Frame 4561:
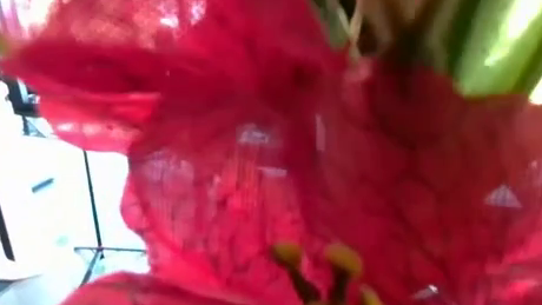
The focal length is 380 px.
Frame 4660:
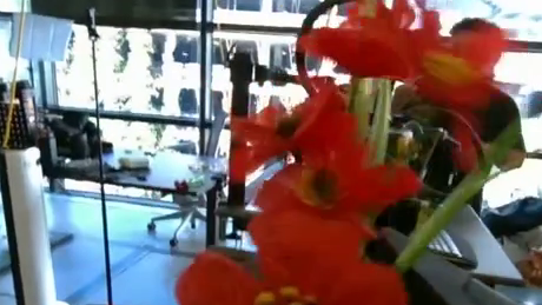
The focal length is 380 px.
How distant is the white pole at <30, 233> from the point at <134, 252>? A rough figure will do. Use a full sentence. The distance separating the point at <134, 252> and the white pole at <30, 233> is roughly 1.0 m.
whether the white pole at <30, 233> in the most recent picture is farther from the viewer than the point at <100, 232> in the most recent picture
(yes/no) no
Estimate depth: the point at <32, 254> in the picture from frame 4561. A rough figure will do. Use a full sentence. The depth at the point at <32, 254> in the picture from frame 4561 is 2.0 m.
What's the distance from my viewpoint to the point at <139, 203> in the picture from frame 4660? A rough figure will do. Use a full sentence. Seen from the camera, the point at <139, 203> in the picture from frame 4660 lies at a depth of 3.7 m.
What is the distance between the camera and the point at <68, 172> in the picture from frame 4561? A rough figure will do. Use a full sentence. The z-distance from the camera to the point at <68, 172> in the picture from frame 4561 is 3.1 m.
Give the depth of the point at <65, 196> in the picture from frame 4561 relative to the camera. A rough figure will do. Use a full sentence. The depth at the point at <65, 196> in the picture from frame 4561 is 2.7 m.
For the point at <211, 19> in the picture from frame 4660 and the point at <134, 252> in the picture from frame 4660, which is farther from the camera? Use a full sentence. Depth comparison of the point at <211, 19> in the picture from frame 4660 and the point at <134, 252> in the picture from frame 4660: the farther is the point at <211, 19> in the picture from frame 4660.
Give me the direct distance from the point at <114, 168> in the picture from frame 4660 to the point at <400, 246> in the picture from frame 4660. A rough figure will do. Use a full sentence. From the point at <114, 168> in the picture from frame 4660 to the point at <400, 246> in the picture from frame 4660 it is 2.2 m.
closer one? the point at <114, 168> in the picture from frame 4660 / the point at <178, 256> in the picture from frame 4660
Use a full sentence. Between the point at <114, 168> in the picture from frame 4660 and the point at <178, 256> in the picture from frame 4660, the one that comes first in depth is the point at <114, 168> in the picture from frame 4660.
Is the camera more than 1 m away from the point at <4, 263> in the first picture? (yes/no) yes
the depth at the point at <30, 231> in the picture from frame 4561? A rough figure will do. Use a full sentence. The distance from the camera to the point at <30, 231> in the picture from frame 4561 is 1.9 m.
